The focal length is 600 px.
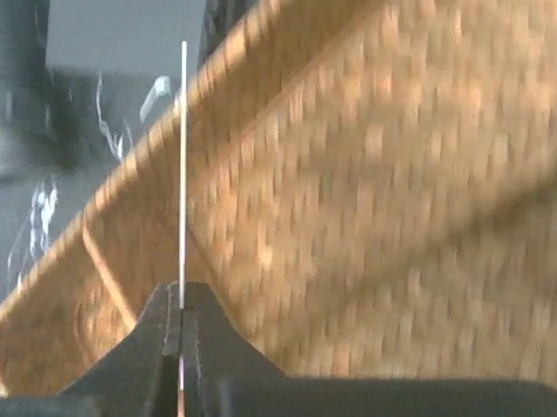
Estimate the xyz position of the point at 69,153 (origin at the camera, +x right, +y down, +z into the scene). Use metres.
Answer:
(-0.115, -0.031, 0.317)

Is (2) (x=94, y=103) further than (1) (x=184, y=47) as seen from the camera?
Yes

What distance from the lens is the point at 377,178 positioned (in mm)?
229

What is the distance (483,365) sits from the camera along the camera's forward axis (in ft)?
0.700

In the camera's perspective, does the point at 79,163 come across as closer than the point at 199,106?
No

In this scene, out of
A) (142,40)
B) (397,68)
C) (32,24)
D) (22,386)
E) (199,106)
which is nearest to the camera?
(199,106)

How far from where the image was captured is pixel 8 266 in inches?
14.06

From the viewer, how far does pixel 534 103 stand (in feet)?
0.662

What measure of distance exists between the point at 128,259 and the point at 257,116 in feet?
0.253

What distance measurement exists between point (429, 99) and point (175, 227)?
0.397 ft

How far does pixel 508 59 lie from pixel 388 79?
40 millimetres

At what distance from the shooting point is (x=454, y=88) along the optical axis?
0.700 ft

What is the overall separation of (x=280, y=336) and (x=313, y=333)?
0.016 metres

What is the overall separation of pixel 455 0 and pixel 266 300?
135 millimetres

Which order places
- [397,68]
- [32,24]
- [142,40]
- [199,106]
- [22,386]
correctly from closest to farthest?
[199,106] → [397,68] → [142,40] → [22,386] → [32,24]

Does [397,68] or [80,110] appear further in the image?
[80,110]

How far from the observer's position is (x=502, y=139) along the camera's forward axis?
207 mm

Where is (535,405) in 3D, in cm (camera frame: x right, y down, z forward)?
(1.4, 1.1, 3.6)

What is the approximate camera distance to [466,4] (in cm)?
20.9

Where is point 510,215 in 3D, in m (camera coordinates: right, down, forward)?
(0.074, 0.002, 0.206)

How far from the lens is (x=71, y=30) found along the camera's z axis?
0.276 meters

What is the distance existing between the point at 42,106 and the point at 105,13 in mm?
64

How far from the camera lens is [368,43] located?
0.740 ft
